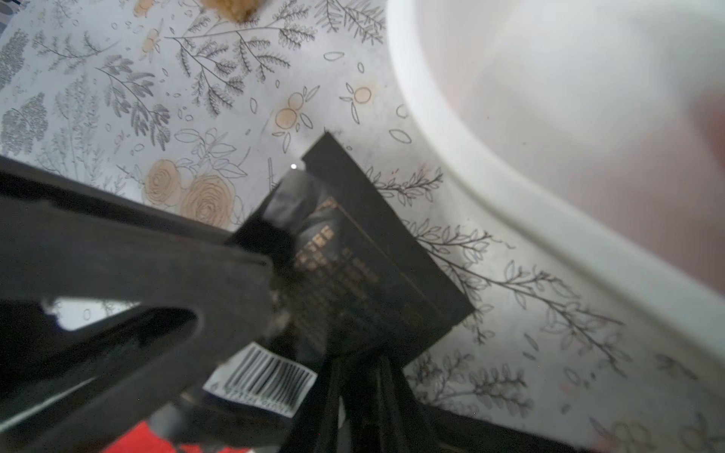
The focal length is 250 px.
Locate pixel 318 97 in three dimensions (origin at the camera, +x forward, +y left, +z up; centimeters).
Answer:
(13.1, 2.1, 6.2)

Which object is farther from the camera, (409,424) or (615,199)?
(615,199)

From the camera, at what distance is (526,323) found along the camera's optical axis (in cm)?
8.9

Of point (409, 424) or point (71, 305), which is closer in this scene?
point (409, 424)

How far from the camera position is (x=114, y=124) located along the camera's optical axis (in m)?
0.177

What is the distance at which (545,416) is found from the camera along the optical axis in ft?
0.271

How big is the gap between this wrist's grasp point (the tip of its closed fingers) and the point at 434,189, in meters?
0.073

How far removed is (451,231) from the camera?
0.332ft

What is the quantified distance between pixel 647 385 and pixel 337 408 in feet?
0.310

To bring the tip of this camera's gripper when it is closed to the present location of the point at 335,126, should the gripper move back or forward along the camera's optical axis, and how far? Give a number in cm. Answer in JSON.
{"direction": "forward", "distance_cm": 3.0}

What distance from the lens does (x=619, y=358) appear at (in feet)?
0.263

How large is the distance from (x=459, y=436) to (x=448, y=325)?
0.107 feet

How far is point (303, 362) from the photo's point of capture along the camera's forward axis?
0.091m

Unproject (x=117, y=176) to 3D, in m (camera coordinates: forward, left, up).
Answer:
(0.167, 0.160, 0.031)

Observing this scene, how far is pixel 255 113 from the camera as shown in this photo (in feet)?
0.464

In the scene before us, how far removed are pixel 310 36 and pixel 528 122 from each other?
11.8 centimetres

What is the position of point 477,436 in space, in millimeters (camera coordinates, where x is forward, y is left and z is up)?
(85, -40, -65)

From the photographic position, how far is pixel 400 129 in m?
0.115

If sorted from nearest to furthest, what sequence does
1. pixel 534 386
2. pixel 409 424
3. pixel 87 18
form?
pixel 409 424 < pixel 534 386 < pixel 87 18

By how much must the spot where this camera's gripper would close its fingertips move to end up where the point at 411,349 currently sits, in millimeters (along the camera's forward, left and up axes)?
(0, -19, 8)

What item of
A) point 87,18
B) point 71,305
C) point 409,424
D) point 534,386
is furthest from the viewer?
point 87,18

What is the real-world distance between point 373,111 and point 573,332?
112 millimetres

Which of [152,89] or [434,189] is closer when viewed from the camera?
[434,189]

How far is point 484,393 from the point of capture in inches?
3.48

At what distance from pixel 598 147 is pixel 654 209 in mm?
25

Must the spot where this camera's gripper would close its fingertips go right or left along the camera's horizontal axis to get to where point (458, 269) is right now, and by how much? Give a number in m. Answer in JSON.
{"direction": "right", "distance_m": 0.038}

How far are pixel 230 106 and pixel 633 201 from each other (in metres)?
0.187
